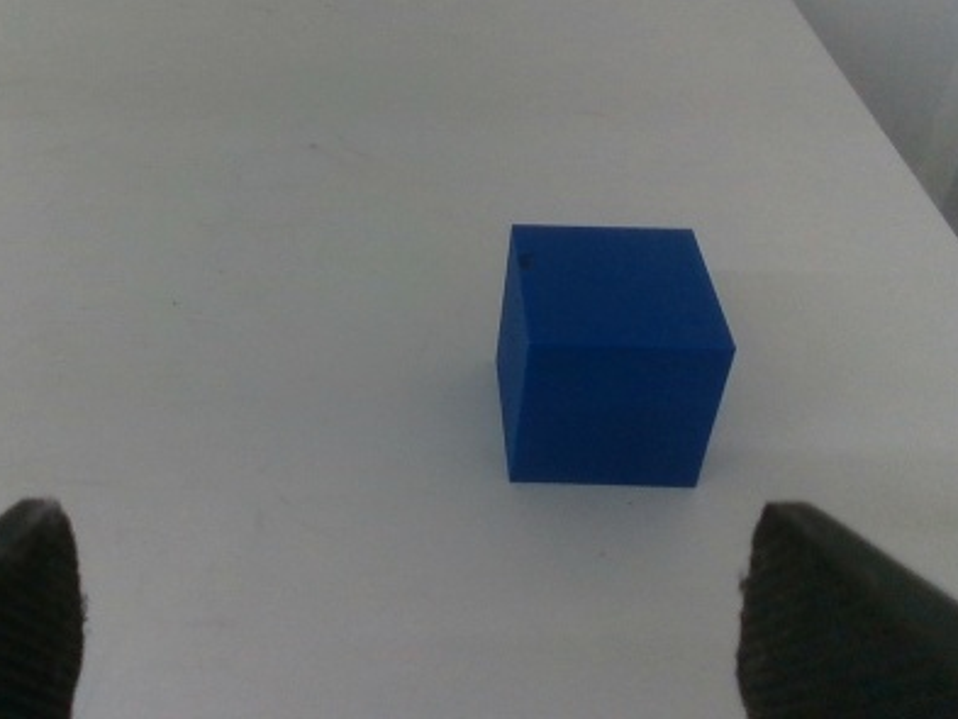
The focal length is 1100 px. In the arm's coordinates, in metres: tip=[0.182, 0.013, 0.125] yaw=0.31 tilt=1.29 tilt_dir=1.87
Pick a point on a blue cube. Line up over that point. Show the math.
Blue cube: at (615, 352)
Spot straight below the gripper: below the picture
Error right in the picture ≈ 0.059 m
Error up in the picture ≈ 0.132 m
Picture right, in the arm's axes = (cos(yaw), sin(yaw)) = (cos(0.31), sin(0.31)) = (0.952, 0.305)
Picture up, in the arm's axes = (-sin(yaw), cos(yaw)) = (-0.305, 0.952)
Move = error right * picture right + error up * picture up = 0.059 * (0.952, 0.305) + 0.132 * (-0.305, 0.952) = (0.016, 0.144) m
Goal = tip + move = (0.182, 0.013) + (0.016, 0.144) = (0.198, 0.157) m
Distance to move = sqrt(0.016^2 + 0.144^2) = 0.145 m
Already lined up (within 0.02 m)? 0.145 >= 0.02, so no
